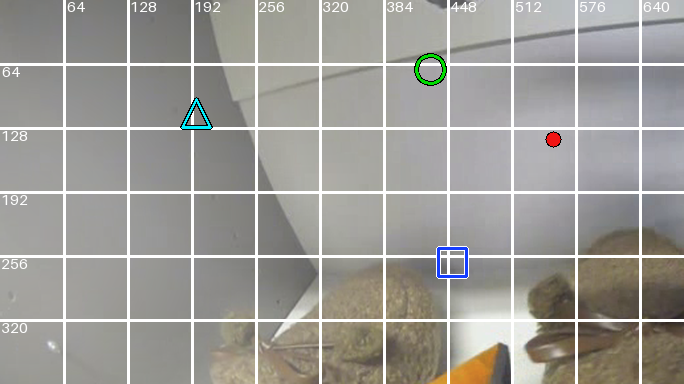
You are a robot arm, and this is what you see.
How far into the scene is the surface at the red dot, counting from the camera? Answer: It's 20.2 cm away.
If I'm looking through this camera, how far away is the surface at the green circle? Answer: About 21.3 cm.
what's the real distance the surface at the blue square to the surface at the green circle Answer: About 14.6 cm apart.
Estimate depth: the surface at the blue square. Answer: 28.0 cm.
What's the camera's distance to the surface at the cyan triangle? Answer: Approximately 25.8 cm.
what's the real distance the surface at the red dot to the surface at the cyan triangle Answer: ~21.1 cm
